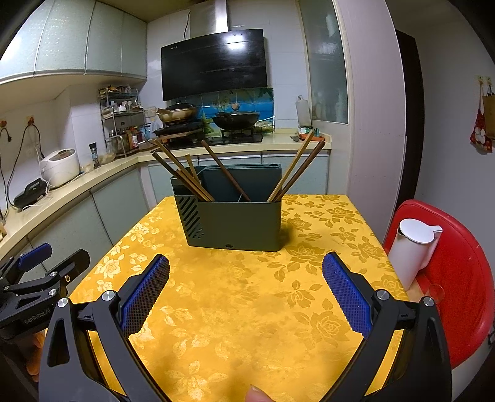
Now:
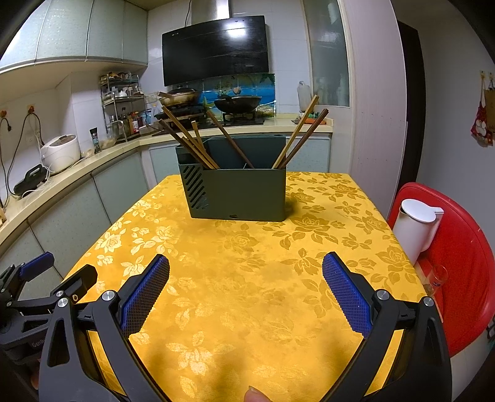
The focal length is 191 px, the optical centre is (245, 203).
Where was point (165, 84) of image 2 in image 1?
[164, 99]
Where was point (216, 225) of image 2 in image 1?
[211, 255]
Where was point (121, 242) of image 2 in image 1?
[120, 268]
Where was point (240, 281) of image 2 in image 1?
[234, 313]
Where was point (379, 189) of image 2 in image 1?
[378, 205]
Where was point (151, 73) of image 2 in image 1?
[150, 87]
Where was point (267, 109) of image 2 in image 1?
[266, 125]
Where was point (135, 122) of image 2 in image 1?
[134, 137]
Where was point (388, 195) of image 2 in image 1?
[387, 211]
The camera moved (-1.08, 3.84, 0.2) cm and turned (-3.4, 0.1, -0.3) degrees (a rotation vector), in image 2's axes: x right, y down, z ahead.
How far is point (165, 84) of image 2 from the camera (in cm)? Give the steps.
Match in image 1: (164, 99)
Lens distortion: too large to triangulate
Estimated depth: about 122.8 cm
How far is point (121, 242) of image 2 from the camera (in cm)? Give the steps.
Match in image 1: (120, 268)
Lens distortion: too large to triangulate
Estimated depth: about 34.5 cm
